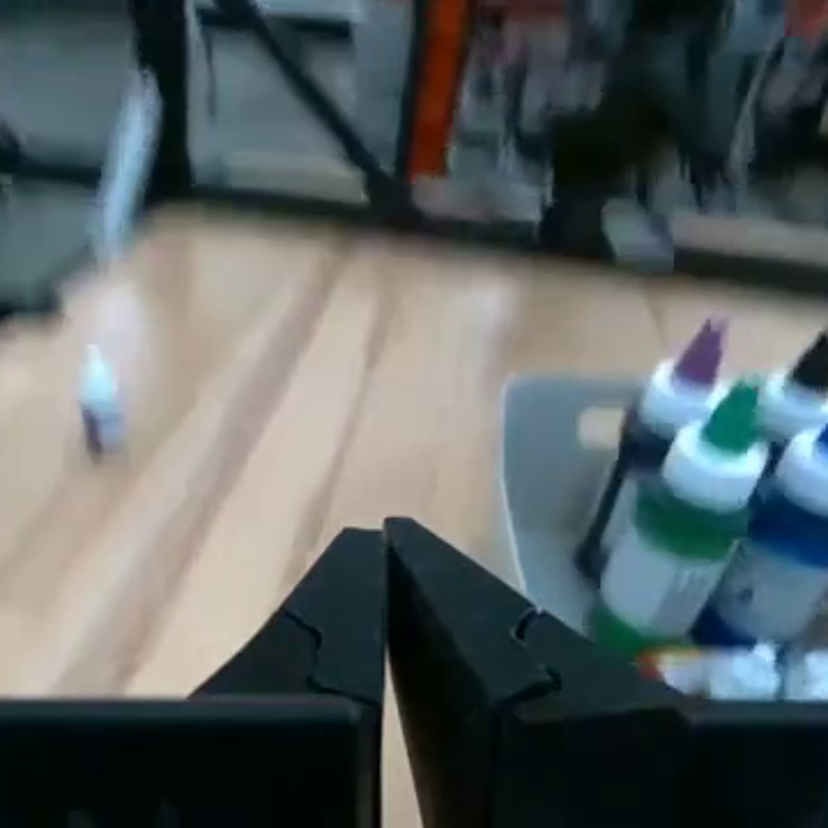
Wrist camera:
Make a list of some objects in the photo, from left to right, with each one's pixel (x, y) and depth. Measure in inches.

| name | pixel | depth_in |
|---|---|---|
| small white bottle | [97, 394] | 14.9 |
| blue glue bottle | [679, 392] | 10.4 |
| green glue bottle | [688, 520] | 9.4 |

